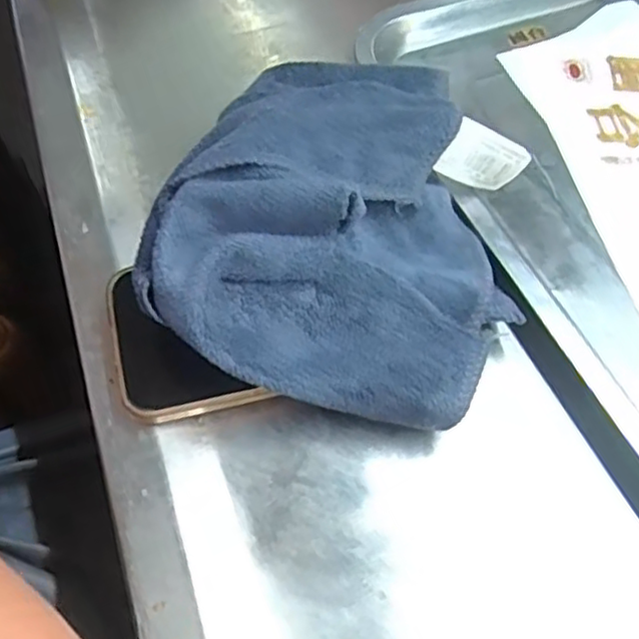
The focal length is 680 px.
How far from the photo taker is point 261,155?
26.9 cm

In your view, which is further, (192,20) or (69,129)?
(192,20)

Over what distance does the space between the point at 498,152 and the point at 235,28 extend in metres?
0.22

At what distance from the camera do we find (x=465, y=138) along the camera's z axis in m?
0.32

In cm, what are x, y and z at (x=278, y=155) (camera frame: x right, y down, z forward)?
(-1.6, -6.5, 27.0)

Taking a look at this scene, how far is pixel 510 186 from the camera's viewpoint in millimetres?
359

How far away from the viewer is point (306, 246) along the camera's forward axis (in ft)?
0.86

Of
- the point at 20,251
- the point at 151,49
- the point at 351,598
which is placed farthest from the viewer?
the point at 20,251

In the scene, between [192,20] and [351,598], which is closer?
[351,598]

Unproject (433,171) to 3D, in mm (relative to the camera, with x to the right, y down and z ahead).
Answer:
(54, -70, 323)

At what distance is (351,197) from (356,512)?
0.12 metres

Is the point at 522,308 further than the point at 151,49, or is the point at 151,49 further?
the point at 151,49

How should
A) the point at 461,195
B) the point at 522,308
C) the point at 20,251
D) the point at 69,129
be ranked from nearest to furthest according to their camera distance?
the point at 522,308 → the point at 461,195 → the point at 69,129 → the point at 20,251

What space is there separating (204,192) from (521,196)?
178 millimetres

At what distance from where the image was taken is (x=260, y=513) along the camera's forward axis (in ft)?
0.89

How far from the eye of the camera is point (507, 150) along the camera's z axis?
1.051 feet

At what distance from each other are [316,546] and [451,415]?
0.240 feet

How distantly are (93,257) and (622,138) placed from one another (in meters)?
0.29

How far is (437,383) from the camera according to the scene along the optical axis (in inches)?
10.48

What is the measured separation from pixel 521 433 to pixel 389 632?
0.11 meters

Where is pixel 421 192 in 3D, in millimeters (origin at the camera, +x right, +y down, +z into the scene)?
(46, -57, 310)

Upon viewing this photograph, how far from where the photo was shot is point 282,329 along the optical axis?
10.59 inches

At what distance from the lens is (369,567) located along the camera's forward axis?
0.861 ft
